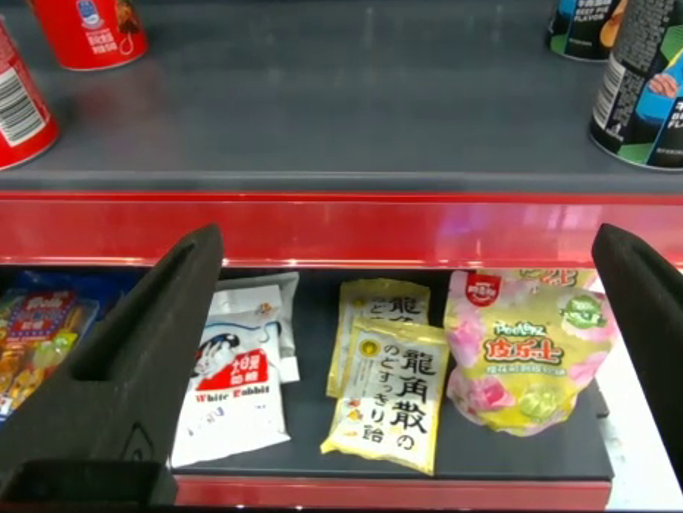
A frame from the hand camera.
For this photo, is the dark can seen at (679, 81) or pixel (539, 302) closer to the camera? The dark can seen at (679, 81), I think.
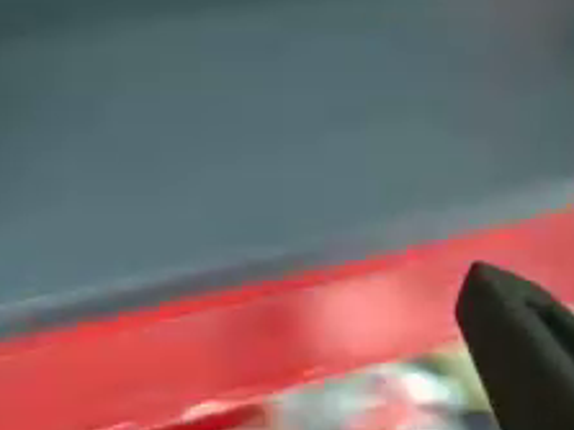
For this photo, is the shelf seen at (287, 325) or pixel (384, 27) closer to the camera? The shelf seen at (287, 325), I think.
